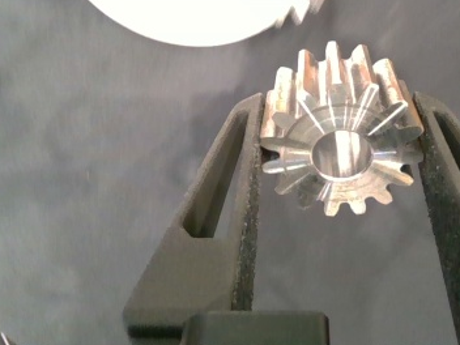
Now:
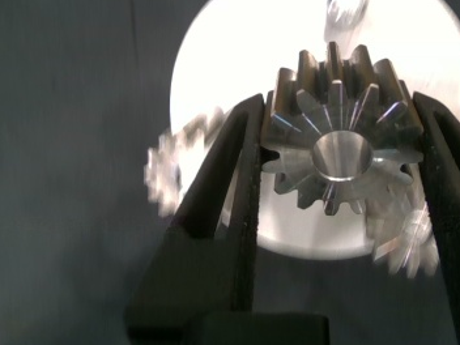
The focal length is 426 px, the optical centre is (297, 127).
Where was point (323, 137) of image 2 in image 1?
moved
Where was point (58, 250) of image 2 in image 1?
out of view
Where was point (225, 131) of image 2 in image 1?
on the gripper
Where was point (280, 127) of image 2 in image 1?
moved
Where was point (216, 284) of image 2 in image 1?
on the gripper
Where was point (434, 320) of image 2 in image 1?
hidden
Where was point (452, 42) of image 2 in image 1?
out of view
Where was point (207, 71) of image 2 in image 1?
out of view
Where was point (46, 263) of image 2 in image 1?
out of view
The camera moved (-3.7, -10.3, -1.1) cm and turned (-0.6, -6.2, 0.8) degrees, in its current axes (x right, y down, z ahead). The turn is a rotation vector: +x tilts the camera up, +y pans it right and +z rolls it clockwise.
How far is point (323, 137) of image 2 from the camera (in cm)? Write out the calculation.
Same point in image 1: it moved, so can't triangulate
Estimated depth ≈ 10.5 cm
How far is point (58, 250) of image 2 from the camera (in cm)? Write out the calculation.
Same point in image 1: out of view, so can't triangulate
Estimated depth ≈ 23.6 cm
